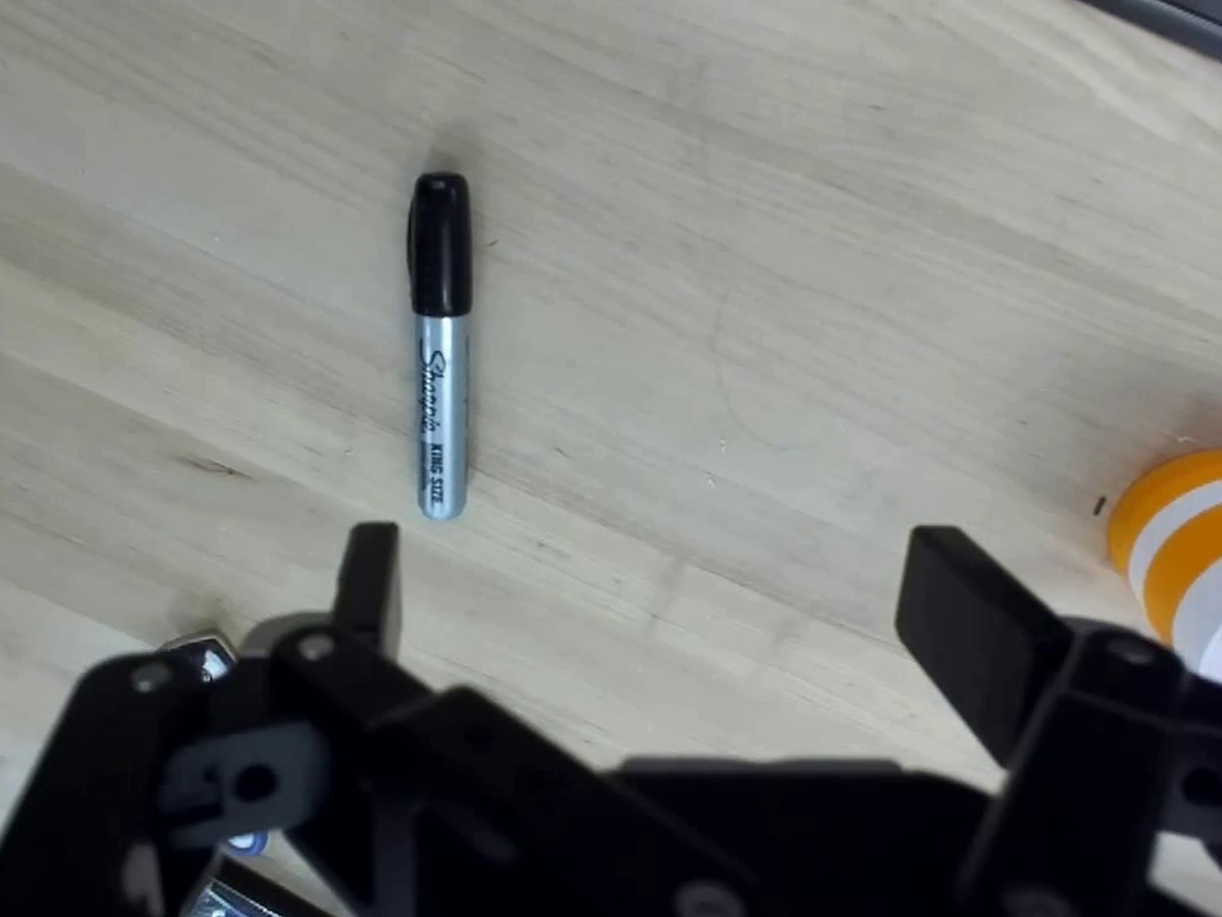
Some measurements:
Question: 1.3 in of clearance, enough for the black cap? Answer yes or no.
Answer: yes

Question: Can u tell how long the black cap is
Use inches.
Answer: 2.0 in

Question: I'd like the distance from the camera to the black cap. Use inches.
Answer: 13.2 in

